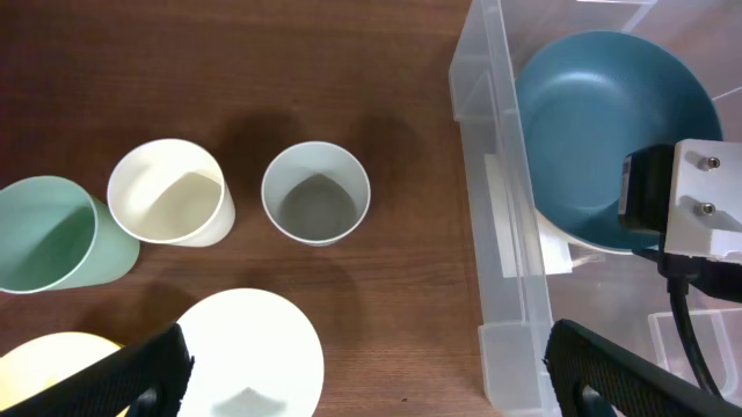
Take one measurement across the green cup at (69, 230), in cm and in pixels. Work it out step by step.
Real size ≈ 7.2 cm
Edges: (69, 181), (69, 286)
Size in the image = 286 − 181 = 105 px
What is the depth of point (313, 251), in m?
0.345
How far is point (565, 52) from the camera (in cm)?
36.0
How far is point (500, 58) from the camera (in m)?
0.260
